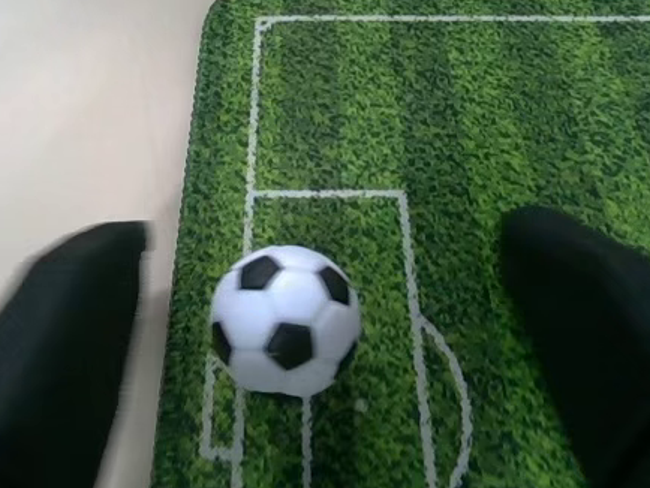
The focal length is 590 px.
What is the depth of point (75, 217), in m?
0.117
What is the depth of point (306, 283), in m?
0.086
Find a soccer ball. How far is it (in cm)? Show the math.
Pixel: (285, 310)
Edge pixels: (211, 321), (360, 321)
Span in pixels = 360 − 211 = 149 px
Real span ≈ 2.2 cm
Distance = focal length × real span ÷ span in pixels = 590 × 2.2 ÷ 149 = 8.7 cm
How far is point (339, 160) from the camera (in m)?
0.118
